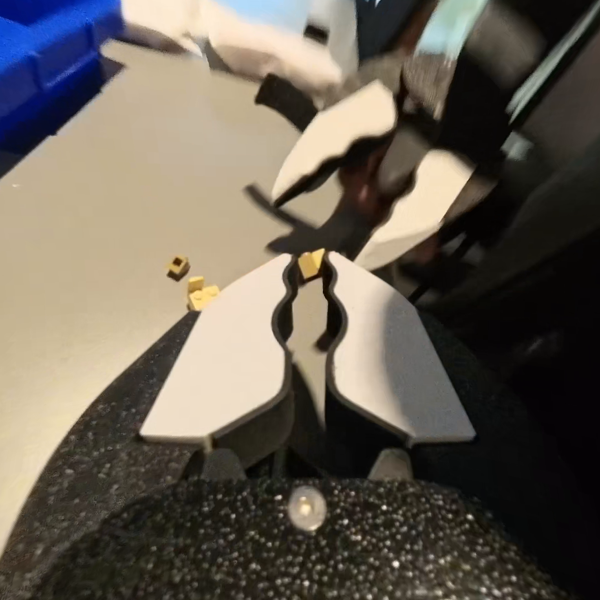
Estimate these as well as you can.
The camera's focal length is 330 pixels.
> Out of the spot at (376, 447) and the spot at (151, 250), which one is the farther away?
(A) the spot at (376, 447)
(B) the spot at (151, 250)
(B)
> whether the spot at (12, 440) is farther from the viewer than the spot at (190, 384)
(A) Yes
(B) No
(A)
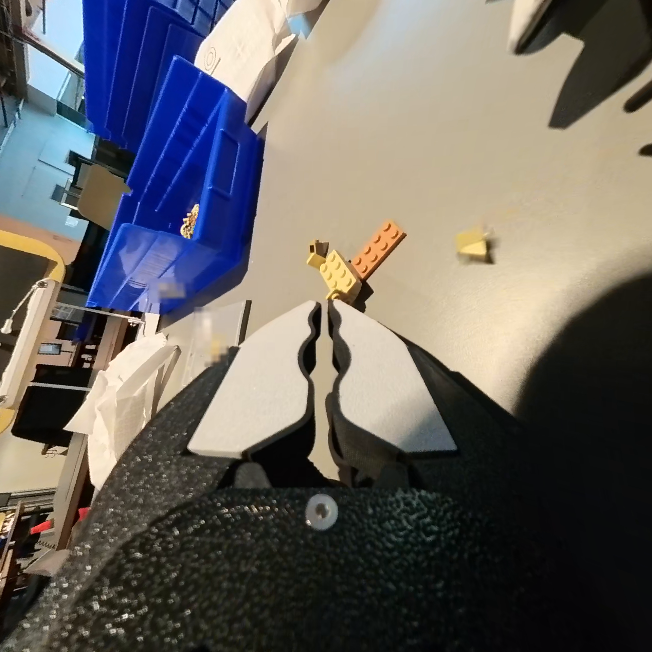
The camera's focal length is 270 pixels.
> Out of the spot at (149, 650) and the spot at (651, 398), which one is the farther away?
(A) the spot at (651, 398)
(B) the spot at (149, 650)
(A)
> whether the spot at (22, 546) is farther from the viewer than the spot at (270, 550)
(A) No
(B) Yes
(B)
